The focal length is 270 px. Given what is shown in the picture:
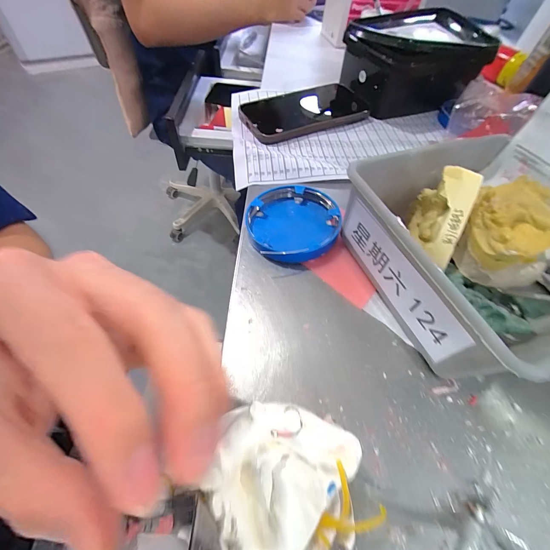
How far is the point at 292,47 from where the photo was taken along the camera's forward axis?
48.7 centimetres

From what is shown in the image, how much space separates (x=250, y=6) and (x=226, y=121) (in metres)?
0.21

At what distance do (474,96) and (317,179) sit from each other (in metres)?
0.25

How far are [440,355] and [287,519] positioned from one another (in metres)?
0.12

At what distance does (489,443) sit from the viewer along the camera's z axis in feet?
0.52

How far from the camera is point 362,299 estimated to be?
0.20 metres

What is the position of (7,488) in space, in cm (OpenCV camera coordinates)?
(-7.6, 6.1, 7.8)

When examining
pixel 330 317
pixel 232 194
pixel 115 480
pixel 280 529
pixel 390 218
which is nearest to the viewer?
pixel 115 480

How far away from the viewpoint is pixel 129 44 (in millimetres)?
758

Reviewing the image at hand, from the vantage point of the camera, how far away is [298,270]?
0.707 feet

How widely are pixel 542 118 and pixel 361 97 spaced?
0.22m

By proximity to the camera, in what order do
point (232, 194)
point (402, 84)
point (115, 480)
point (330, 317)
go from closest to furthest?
point (115, 480) → point (330, 317) → point (402, 84) → point (232, 194)

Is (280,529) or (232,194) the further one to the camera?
(232,194)

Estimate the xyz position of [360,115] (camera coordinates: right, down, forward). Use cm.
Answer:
(11.0, -20.5, 35.2)

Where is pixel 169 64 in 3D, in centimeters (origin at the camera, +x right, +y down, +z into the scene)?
(-29.4, -58.3, 76.1)

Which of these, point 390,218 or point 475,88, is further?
point 475,88

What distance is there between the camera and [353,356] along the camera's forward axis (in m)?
0.18

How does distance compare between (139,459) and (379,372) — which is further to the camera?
(379,372)

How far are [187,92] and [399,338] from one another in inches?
23.53

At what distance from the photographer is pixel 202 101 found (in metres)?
0.65

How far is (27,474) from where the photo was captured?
80 millimetres

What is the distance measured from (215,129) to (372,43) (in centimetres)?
35.4

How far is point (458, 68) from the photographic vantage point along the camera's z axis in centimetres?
34.8
